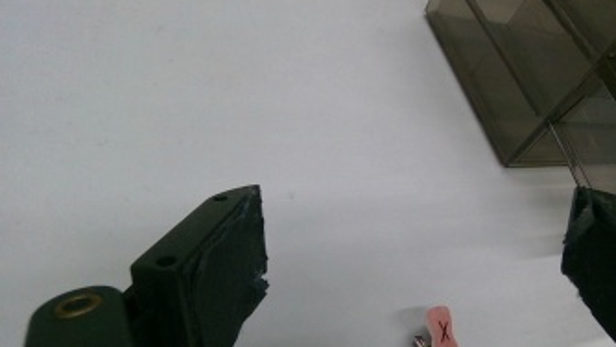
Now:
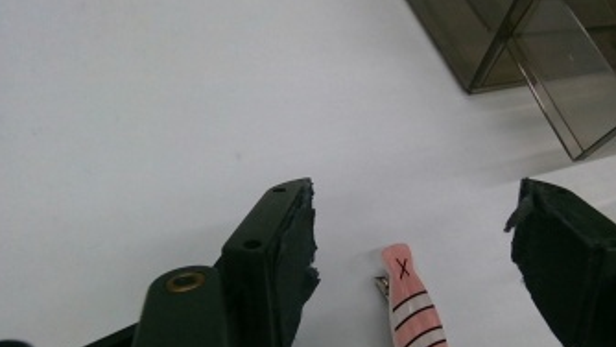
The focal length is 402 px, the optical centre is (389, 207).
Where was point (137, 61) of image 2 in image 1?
[205, 91]
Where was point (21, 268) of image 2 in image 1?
[71, 279]
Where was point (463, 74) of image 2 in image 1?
[503, 147]
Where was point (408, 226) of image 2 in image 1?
[446, 288]
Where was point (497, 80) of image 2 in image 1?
[534, 158]
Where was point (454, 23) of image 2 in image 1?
[501, 101]
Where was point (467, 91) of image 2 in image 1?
[504, 164]
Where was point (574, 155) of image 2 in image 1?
hidden
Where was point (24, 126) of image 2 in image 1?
[94, 137]
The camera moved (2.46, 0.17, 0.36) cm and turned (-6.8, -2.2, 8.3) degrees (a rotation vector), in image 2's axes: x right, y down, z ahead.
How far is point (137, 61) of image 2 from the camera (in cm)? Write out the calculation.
Same point in image 1: (205, 91)
Lens distortion: small
Corrected for the turn = (205, 91) rotated by (6.8, 2.2, -8.3) degrees = (198, 68)
Shift in x = 198 − 137 = 61 px
Pixels from centre = 198 − 389 = -191 px
Depth = (focal length × move right − pixels from centre × move ahead) ÷ shift = (402 × 2.46 − (-191) × 0.36) ÷ 61 = (988.92 − (-68.76)) ÷ 61 = 1057.68 ÷ 61 = 17.3 cm
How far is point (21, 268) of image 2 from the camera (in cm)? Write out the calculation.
Same point in image 1: (71, 279)
Lens distortion: small
Corrected for the turn = (71, 279) rotated by (6.8, 2.2, -8.3) degrees = (111, 271)
Shift in x = 111 − 21 = 90 px
Pixels from centre = 111 − 389 = -278 px
Depth = (focal length × move right − pixels from centre × move ahead) ÷ shift = (402 × 2.46 − (-278) × 0.36) ÷ 90 = (988.92 − (-100.08)) ÷ 90 = 1089 ÷ 90 = 12.1 cm
